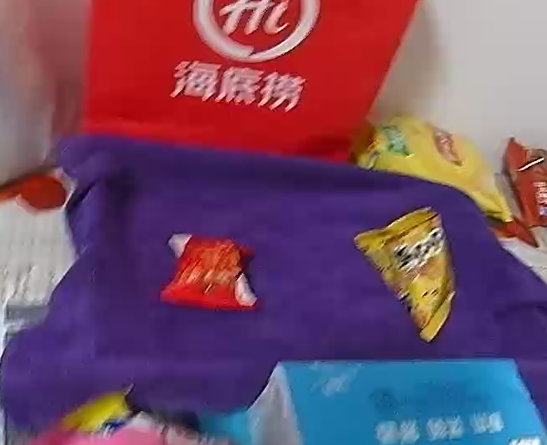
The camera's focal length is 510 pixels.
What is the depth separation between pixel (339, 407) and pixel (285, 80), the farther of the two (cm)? 16.9 cm
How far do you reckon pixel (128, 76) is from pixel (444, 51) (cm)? 33.5 cm
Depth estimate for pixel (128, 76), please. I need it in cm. 36.0 cm
